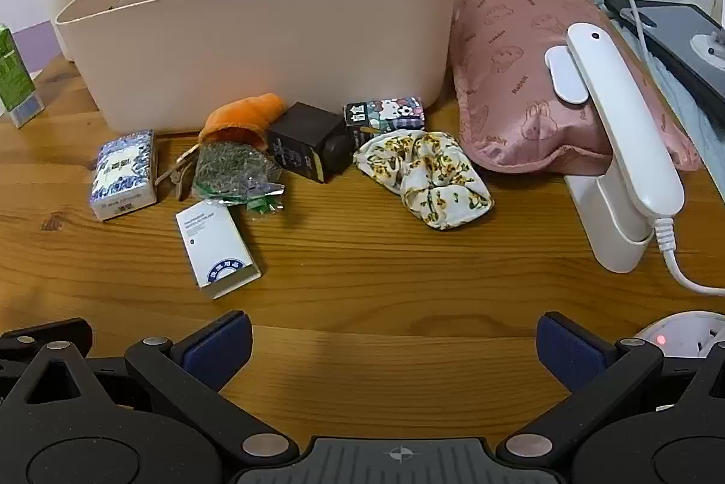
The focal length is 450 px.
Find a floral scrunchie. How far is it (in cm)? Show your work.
Position in the image: (427, 175)
Opposite edges: (404, 205), (457, 141)
Span in the image = sqrt((457 - 404)**2 + (205 - 141)**2) = 83 px
True span ~ 5.0 cm
Depth = focal length * true span / span in the image = 450 * 5.0 / 83 = 27.1 cm
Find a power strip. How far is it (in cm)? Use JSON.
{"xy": [684, 334], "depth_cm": 17.1}
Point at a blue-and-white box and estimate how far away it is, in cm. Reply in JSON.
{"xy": [125, 175], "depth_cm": 25.8}
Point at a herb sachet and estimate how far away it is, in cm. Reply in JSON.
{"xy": [233, 166], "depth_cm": 25.3}
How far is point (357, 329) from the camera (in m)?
0.22
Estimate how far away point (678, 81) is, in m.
0.50
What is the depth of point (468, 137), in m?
0.27
